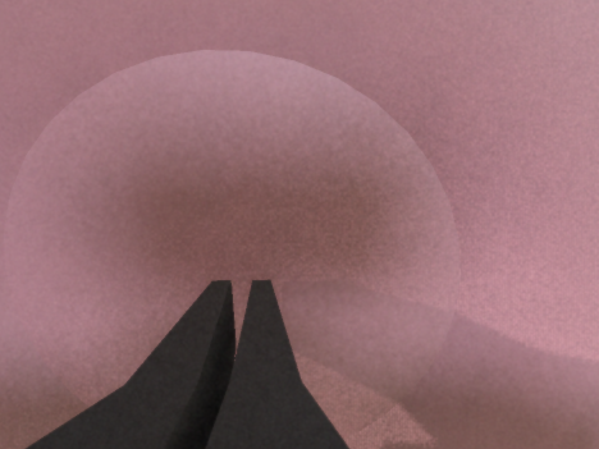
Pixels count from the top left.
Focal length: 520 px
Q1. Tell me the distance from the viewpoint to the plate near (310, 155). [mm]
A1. roughly 85mm

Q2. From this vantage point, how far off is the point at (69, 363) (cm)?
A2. roughly 10cm

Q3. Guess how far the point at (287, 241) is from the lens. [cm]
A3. roughly 9cm

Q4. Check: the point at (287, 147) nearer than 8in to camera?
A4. yes

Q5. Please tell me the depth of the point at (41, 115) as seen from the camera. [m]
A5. roughly 0.08m

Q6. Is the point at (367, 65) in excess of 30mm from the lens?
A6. yes

